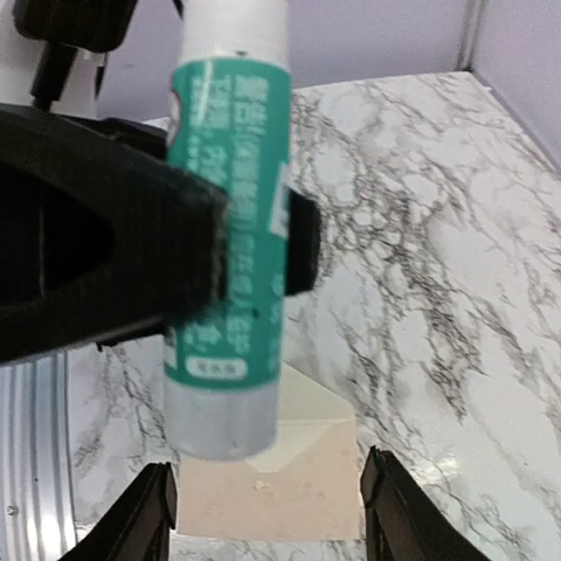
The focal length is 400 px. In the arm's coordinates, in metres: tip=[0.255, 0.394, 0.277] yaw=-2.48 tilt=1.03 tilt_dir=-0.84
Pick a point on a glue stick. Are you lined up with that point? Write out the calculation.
Glue stick: at (255, 234)
Where the gripper would land if lowered vertically: (258, 482)
Error right in the image ≈ 0.007 m
Error up in the image ≈ 0.026 m
Image right, in the arm's axes = (cos(yaw), sin(yaw)) = (cos(-2.48), sin(-2.48)) = (-0.789, -0.614)
Image up, in the arm's axes = (-sin(yaw), cos(yaw)) = (0.614, -0.789)
Move = error right × image right + error up × image up = 0.007 × (-0.789, -0.614) + 0.026 × (0.614, -0.789) = (0.010, -0.025) m
Goal = tip + move = (0.255, 0.394) + (0.010, -0.025) = (0.265, 0.369) m
Distance to move = √(0.010² + (-0.025)²) = 0.027 m
Lined up (within 0.02 m)? 0.027 ≥ 0.02, so no
